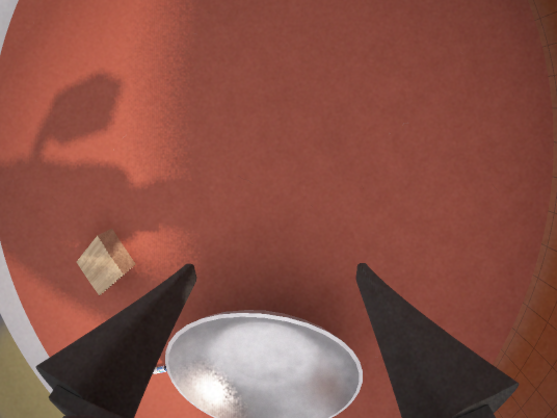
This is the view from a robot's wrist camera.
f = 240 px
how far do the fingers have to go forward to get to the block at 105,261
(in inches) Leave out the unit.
1.2
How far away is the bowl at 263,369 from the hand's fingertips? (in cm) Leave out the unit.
14.1
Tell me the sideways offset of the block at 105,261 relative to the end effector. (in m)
0.142 to the left
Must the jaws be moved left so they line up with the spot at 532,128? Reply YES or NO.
NO
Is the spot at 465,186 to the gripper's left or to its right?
right
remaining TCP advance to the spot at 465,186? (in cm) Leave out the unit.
5.6
